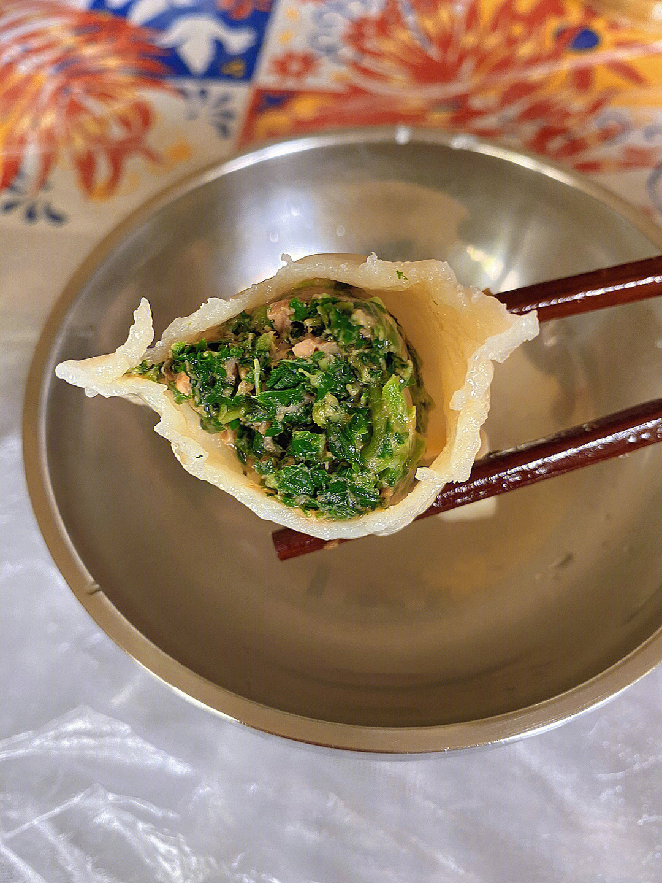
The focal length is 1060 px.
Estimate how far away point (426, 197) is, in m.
0.209
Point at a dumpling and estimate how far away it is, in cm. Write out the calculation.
Position in the image: (323, 388)
Edge pixels: (62, 378), (535, 332)
Apparent span = √((535 - 62)² + (378 - 332)²) = 475 px
True span ≈ 7.1 cm
Distance = focal length · true span / apparent span = 1060 · 7.1 / 475 = 15.8 cm
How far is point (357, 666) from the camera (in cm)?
17.5
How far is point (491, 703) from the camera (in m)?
0.163
